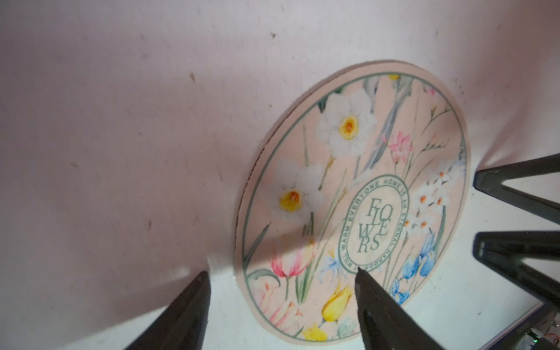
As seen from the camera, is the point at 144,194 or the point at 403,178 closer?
the point at 144,194

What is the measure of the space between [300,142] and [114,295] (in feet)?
0.33

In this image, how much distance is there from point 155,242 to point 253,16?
0.09 meters

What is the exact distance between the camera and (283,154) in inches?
3.65

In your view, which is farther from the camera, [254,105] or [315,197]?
[315,197]

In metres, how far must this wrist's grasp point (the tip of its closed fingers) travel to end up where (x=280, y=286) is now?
0.02

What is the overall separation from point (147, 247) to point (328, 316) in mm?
120

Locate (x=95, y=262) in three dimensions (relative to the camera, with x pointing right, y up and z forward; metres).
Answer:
(-0.071, -0.033, 0.076)

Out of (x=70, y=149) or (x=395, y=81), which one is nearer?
(x=70, y=149)

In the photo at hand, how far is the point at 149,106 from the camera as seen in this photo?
2.75 inches

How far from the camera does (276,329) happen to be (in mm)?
119

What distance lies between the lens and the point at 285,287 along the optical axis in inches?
4.45

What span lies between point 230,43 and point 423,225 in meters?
0.17

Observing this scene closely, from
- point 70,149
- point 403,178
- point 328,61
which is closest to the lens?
point 70,149

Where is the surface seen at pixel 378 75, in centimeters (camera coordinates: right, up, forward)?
(5.1, 4.6, 10.0)

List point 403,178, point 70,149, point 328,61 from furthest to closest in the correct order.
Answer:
1. point 403,178
2. point 328,61
3. point 70,149

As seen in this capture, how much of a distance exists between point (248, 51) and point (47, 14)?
0.06 meters

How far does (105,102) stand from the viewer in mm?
66

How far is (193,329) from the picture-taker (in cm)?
7.9

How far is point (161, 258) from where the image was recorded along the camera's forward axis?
0.275 feet

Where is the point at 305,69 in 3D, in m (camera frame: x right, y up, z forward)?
(0.011, 0.043, 0.086)

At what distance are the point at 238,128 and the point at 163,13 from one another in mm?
43

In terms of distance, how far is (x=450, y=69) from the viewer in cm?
11.7

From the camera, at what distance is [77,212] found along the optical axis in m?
0.07

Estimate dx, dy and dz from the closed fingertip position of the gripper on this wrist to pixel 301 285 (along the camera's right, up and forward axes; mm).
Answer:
(13, -13, 22)

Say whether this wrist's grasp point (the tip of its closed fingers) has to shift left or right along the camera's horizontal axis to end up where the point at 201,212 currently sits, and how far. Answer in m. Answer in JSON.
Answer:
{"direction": "left", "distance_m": 0.034}

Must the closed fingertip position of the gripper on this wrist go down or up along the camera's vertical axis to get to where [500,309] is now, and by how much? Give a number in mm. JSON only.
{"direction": "down", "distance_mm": 114}
